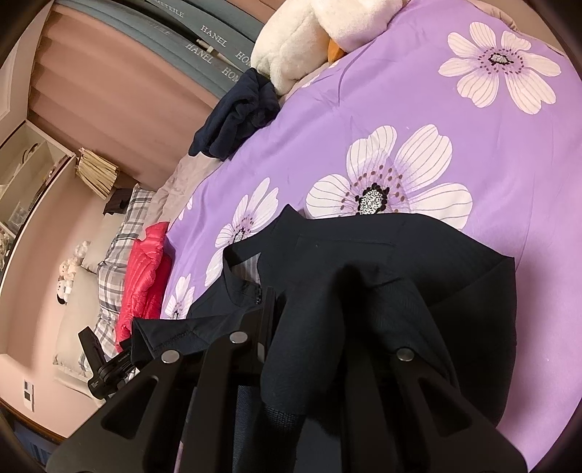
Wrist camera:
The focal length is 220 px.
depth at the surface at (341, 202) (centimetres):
27.1
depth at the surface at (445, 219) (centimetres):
15.7
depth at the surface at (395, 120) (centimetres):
25.5
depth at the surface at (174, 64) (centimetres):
76.2
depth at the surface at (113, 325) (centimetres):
75.3
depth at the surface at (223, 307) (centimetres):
34.4
